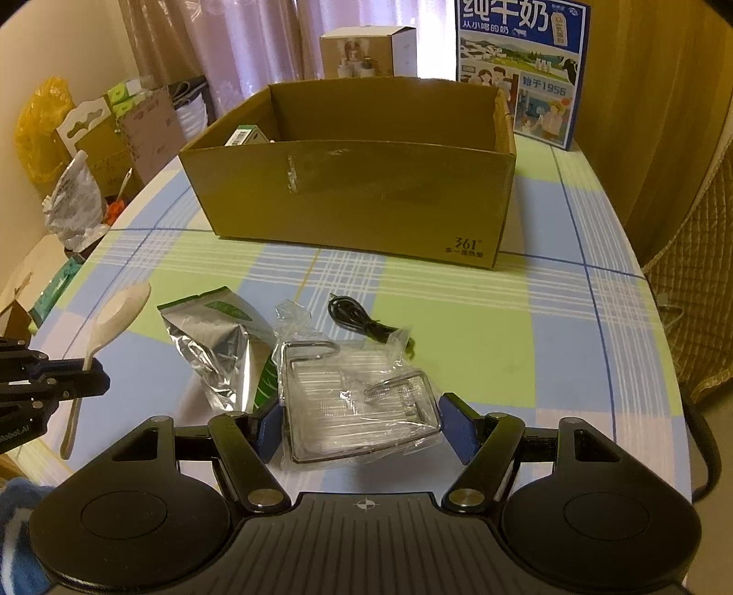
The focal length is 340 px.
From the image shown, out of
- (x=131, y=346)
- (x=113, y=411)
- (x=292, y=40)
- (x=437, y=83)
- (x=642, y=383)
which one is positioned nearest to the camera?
(x=642, y=383)

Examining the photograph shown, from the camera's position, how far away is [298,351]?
14.9 cm

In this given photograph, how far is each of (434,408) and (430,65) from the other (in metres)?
1.49

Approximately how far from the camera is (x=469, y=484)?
0.06m

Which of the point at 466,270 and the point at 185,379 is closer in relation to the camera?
the point at 185,379

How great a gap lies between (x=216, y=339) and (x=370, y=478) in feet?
0.50

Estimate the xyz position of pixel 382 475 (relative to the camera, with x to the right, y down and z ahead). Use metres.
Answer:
(0.012, 0.109, 0.218)

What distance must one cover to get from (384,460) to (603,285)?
11.13 inches

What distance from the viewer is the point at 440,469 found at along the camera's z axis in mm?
217

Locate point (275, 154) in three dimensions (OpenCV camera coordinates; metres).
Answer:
(-0.080, -0.147, 0.276)

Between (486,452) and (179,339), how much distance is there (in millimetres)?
268

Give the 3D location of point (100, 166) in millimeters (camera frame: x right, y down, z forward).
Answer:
(-977, -562, 896)

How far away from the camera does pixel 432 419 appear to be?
0.430 ft

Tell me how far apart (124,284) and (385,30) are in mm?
545

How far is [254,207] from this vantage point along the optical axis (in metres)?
0.34

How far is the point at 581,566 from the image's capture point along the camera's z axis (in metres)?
0.03

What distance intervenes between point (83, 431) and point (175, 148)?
1351 millimetres

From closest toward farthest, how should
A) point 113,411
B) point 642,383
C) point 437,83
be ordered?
point 642,383 < point 113,411 < point 437,83

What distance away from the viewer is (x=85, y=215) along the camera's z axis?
871 mm

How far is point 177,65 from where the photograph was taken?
1.25 meters

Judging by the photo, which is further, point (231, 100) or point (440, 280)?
point (231, 100)

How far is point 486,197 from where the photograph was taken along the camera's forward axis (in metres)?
0.26

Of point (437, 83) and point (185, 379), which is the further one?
point (437, 83)
